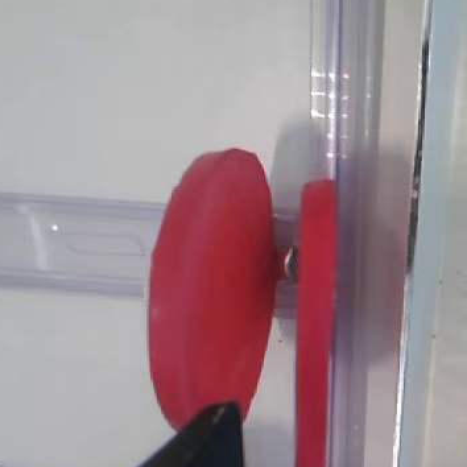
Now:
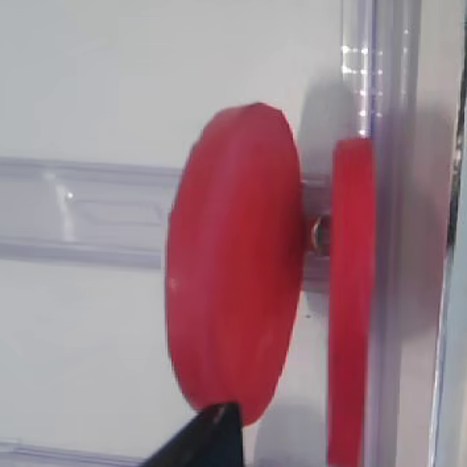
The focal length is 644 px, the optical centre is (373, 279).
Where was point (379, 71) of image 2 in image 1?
[344, 115]
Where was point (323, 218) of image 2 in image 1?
[295, 249]
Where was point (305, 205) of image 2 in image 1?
[277, 237]
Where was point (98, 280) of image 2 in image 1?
[80, 307]
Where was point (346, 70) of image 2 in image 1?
[315, 114]
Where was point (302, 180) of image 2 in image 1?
[275, 214]
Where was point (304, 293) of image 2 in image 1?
[276, 319]
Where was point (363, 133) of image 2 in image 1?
[330, 174]
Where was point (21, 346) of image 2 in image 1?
[4, 371]
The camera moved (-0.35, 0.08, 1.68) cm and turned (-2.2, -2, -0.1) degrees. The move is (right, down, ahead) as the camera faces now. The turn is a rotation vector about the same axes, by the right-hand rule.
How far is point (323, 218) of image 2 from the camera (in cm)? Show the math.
Same point in image 1: (295, 249)
Lens distortion: small
With the camera's turn undone = (295, 249) rotated by (2.2, 2, 0.1) degrees = (318, 224)
Parallax in y = 224 - 218 = 6 px, too small to triangulate
Depth ≈ 20.1 cm
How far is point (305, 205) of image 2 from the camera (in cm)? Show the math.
Same point in image 1: (277, 237)
Lens distortion: small
With the camera's turn undone = (277, 237) rotated by (2.2, 2, 0.1) degrees = (300, 212)
Parallax in y = 212 - 205 = 7 px, too small to triangulate
Depth ≈ 19.9 cm
